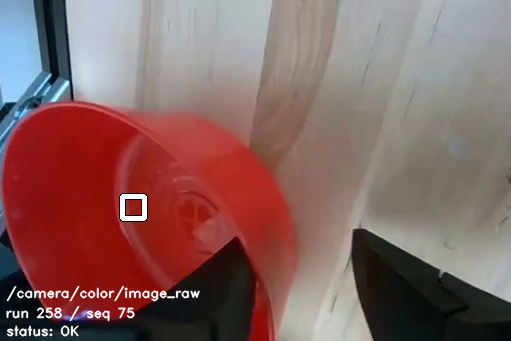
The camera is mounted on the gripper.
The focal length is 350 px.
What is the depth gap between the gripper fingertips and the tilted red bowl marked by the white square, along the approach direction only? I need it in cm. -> around 5.7cm
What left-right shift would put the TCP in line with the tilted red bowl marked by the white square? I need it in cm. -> 8.1cm to the left
